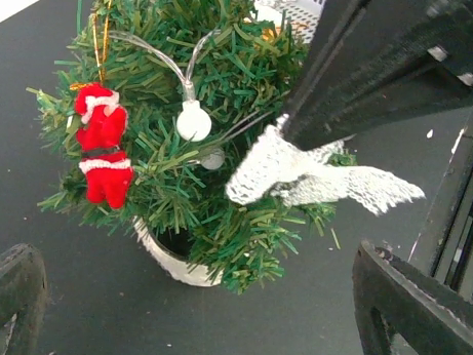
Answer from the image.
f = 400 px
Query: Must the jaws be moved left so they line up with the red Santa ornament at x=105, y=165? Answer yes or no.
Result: Yes.
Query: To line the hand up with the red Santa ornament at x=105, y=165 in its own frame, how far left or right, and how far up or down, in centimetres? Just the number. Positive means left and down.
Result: (4.3, 2.0)
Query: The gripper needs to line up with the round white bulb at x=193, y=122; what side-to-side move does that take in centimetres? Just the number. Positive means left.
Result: 0.4
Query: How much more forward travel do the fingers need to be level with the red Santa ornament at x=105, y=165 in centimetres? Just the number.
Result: 8.0
